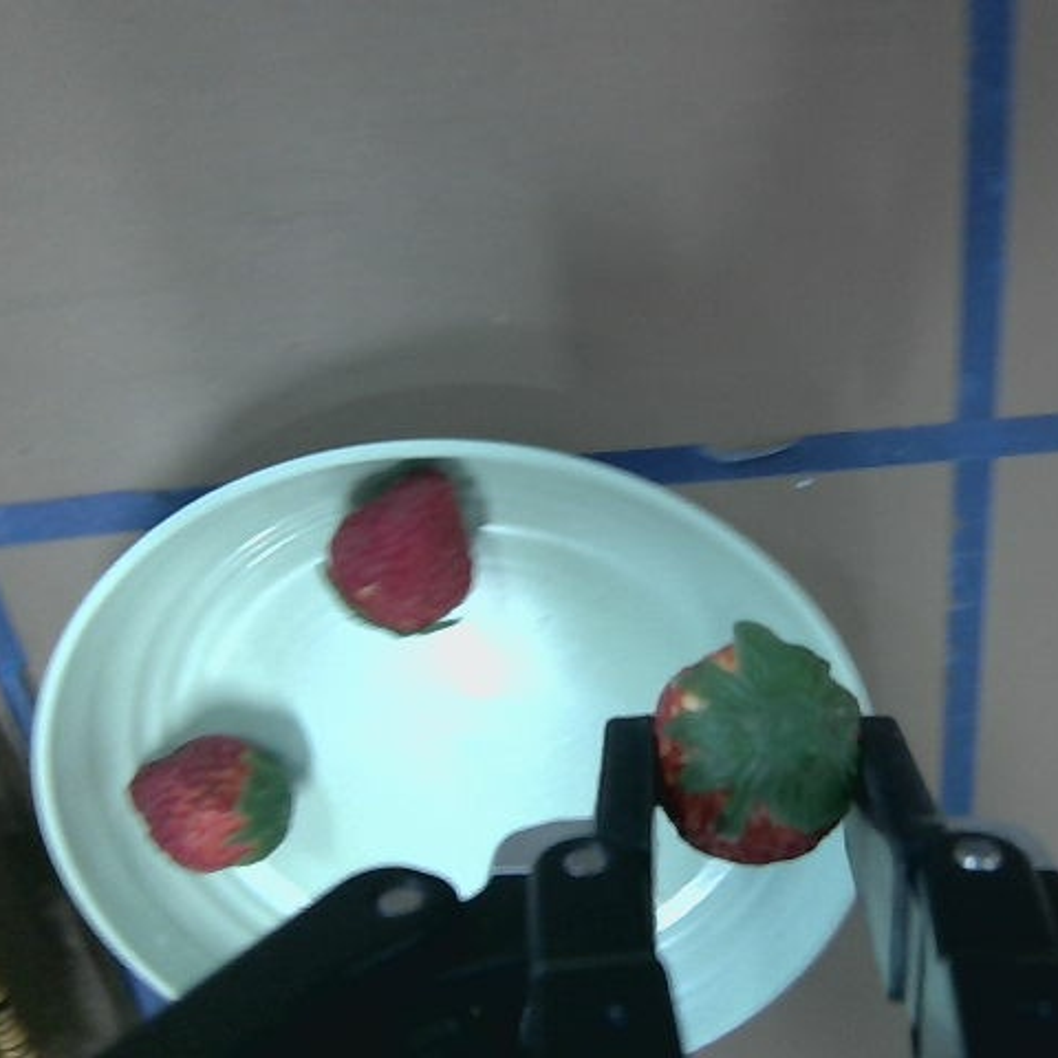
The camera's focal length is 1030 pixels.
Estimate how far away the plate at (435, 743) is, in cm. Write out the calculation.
Real span ≈ 17.2 cm
Edge pixels: (45, 832), (713, 518)
Apparent span = √((713 - 45)² + (832 - 518)²) = 738 px
Depth = focal length · real span / apparent span = 1030 · 17.2 / 738 = 24.0 cm
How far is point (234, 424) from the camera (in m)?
0.23
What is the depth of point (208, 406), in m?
0.23
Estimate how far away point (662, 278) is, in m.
0.22
